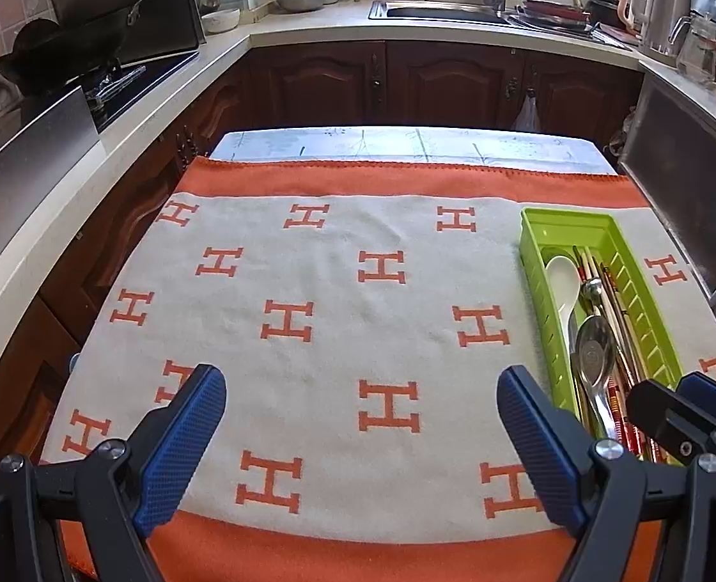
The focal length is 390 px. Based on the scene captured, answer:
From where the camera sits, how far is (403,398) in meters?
0.30

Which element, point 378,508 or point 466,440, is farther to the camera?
point 466,440

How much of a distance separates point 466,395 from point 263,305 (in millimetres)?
199

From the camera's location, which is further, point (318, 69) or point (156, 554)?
point (318, 69)

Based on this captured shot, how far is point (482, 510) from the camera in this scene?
234 millimetres

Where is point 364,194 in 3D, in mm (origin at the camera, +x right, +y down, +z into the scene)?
(7, -118, 472)

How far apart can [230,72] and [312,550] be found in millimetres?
896

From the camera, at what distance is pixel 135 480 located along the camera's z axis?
69mm

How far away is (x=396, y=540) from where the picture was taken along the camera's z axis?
22.5cm

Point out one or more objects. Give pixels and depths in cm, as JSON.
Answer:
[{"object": "cloth", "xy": [309, 341], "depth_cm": 33.6}]

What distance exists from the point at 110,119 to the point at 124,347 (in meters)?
0.39

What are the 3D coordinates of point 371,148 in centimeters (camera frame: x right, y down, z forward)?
(2.0, -21.1, 55.8)

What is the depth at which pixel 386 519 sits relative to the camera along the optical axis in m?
0.24

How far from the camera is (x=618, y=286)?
0.35m

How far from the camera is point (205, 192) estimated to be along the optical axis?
486 millimetres

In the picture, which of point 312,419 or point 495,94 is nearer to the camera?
point 312,419

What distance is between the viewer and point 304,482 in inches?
10.06

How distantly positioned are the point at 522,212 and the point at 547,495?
0.34m
